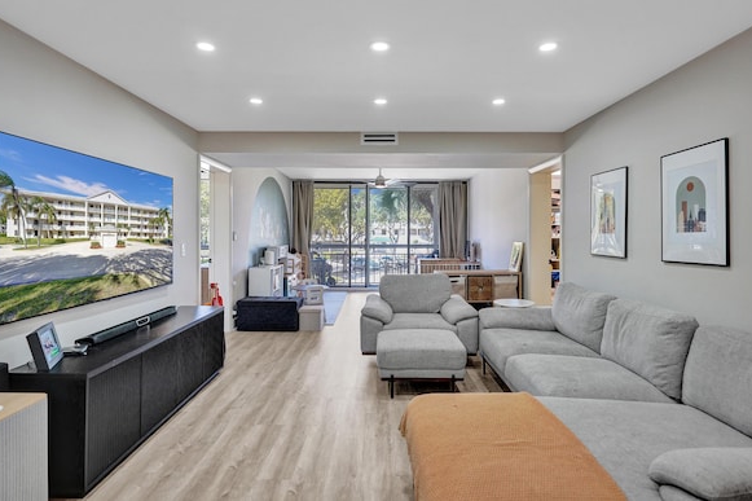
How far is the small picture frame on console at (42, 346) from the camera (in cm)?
222.7
